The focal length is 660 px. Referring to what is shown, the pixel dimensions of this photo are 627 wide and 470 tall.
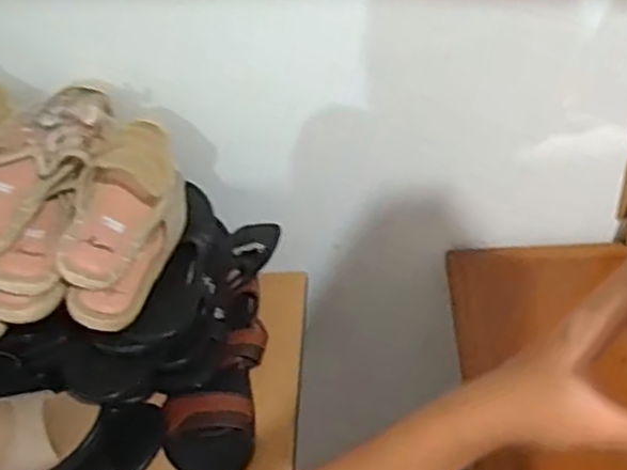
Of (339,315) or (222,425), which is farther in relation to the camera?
(339,315)

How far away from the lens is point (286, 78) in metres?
0.881

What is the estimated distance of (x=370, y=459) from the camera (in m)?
0.343

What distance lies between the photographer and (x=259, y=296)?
3.023 feet

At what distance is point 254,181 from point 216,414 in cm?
32.4

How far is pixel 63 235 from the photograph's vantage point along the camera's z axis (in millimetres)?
689

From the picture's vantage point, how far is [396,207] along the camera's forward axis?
3.132 ft

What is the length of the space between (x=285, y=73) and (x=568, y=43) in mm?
349

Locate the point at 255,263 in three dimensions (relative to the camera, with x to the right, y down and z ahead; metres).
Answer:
(-0.071, 0.041, 0.890)

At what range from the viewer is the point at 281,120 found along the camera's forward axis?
0.890 meters

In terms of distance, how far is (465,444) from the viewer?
322 mm

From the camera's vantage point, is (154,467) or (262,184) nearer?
(154,467)

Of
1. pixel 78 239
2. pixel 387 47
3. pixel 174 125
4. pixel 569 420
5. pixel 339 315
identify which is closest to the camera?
pixel 569 420

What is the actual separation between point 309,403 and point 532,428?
2.497 ft

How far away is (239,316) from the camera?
864 millimetres

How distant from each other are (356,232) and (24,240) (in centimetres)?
43.5

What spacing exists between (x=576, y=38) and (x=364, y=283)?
17.57 inches

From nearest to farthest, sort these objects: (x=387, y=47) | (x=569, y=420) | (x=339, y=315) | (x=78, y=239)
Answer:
(x=569, y=420) < (x=78, y=239) < (x=387, y=47) < (x=339, y=315)

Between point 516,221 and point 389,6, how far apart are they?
35.6 cm

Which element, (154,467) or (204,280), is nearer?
(154,467)

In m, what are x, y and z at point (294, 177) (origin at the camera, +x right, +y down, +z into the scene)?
(-0.020, -0.072, 0.918)

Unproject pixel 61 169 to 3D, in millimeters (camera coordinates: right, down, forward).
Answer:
(-245, -59, 733)

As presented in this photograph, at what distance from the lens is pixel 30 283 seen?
68.2cm
